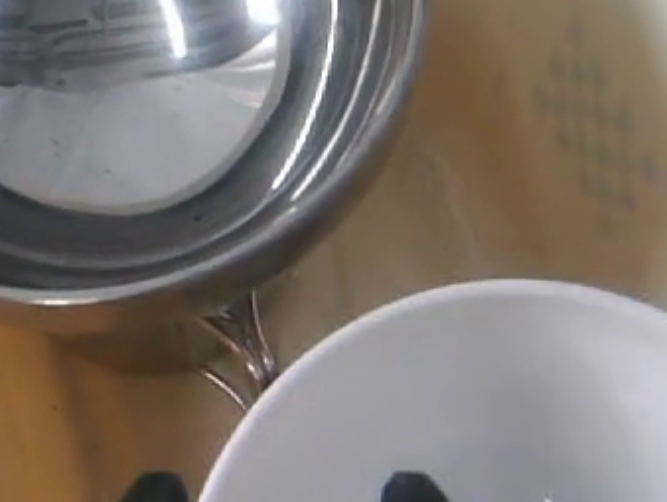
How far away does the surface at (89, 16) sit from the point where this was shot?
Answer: 19.6 centimetres
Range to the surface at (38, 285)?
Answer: 16.3 centimetres
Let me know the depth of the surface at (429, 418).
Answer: 16.9 centimetres
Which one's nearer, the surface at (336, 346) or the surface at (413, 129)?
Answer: the surface at (336, 346)
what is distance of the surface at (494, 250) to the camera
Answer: 29.8 centimetres
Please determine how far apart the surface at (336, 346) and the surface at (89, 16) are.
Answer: 8.7 centimetres
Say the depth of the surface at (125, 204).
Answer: 18.1 centimetres
